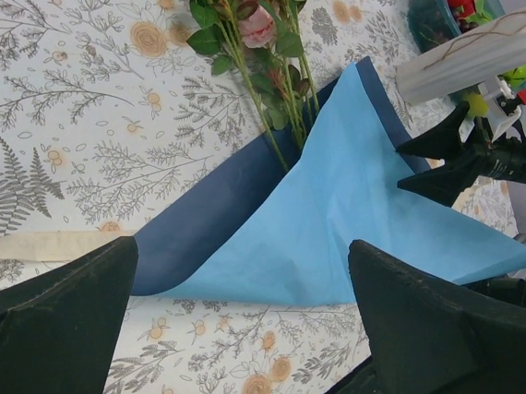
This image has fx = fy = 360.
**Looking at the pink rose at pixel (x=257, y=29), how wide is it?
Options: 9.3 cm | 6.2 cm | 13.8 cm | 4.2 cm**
4.2 cm

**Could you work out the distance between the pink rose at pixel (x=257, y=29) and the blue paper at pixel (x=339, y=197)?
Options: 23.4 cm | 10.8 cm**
23.4 cm

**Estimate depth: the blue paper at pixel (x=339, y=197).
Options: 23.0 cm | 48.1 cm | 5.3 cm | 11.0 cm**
48.1 cm

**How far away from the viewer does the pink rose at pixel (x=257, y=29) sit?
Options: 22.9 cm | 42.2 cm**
42.2 cm

